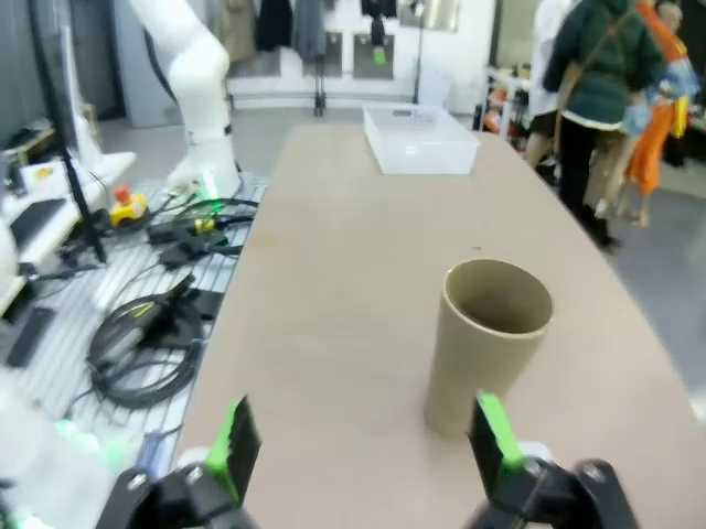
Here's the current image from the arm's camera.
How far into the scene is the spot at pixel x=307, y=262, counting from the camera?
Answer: 22.0 in
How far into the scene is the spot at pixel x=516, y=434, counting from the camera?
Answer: 14.0 in
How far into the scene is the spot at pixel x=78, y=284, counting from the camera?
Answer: 28.0 in
